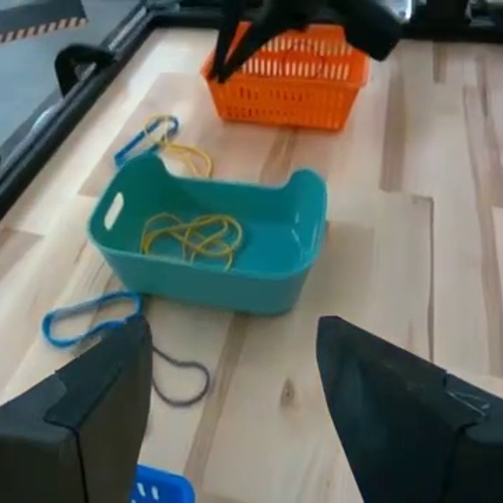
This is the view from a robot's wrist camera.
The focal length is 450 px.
* **Camera frame vertical offset sign from the gripper axis for the orange basket near (x=295, y=84):** up
* **jaw tips to the blue perforated plastic basket near (x=161, y=482) forward along the gripper's axis:** 59 mm
* **lateral and vertical gripper move to the blue perforated plastic basket near (x=161, y=482):** left: 26 mm, then down: 109 mm
* **distance, fingertips to the teal basket near (x=280, y=211):** 254 mm
* **TCP approach offset of the orange basket near (x=295, y=84):** 345 mm
* **the orange basket near (x=295, y=84) left/right of gripper:** right
